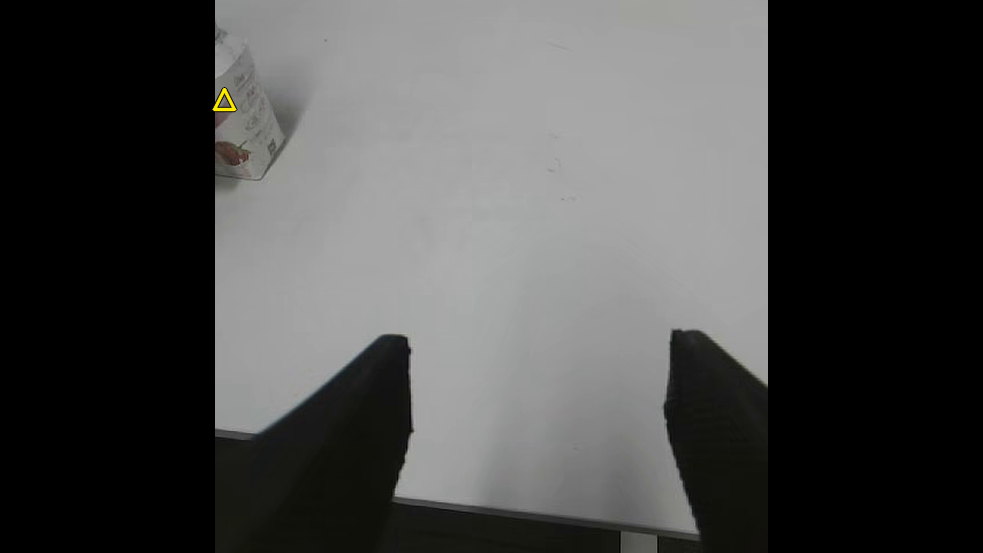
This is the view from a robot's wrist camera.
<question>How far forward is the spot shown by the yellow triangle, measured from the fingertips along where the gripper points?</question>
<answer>approximately 30.2 cm</answer>
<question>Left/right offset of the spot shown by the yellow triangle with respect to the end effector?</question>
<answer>21.0 cm left</answer>
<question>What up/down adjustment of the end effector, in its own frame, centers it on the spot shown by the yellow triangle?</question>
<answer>0.9 cm up</answer>
